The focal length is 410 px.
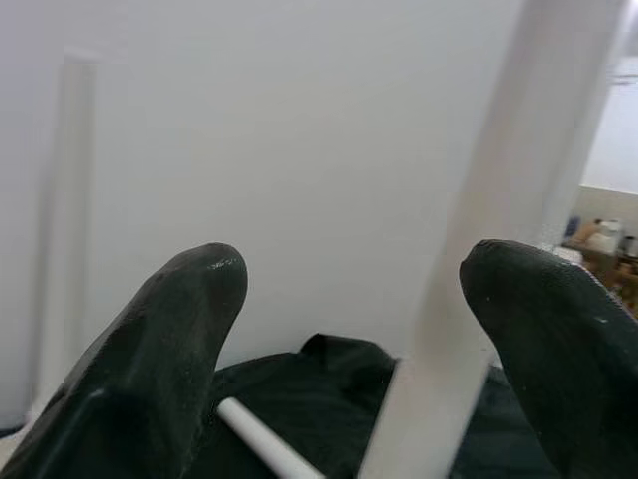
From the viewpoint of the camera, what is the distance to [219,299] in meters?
0.086

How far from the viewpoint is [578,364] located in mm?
63

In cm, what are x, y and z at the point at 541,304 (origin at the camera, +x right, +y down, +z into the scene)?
(3.9, 1.2, 7.2)

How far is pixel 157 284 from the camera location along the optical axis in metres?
0.073

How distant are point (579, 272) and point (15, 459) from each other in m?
0.091

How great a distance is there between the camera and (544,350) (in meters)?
0.071

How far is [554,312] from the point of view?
0.226 feet

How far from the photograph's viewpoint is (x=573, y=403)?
2.52 inches

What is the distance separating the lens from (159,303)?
0.068 meters

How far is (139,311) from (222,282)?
0.94 inches

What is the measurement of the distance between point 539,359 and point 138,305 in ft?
0.231

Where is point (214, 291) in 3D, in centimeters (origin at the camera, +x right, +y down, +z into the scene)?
(-2.3, 1.1, 8.4)

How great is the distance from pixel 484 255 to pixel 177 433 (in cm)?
7.2

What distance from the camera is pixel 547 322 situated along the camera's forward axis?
0.230 feet

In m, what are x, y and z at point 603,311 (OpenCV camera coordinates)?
(0.044, 0.012, 0.063)

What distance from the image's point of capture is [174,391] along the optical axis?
0.208 feet
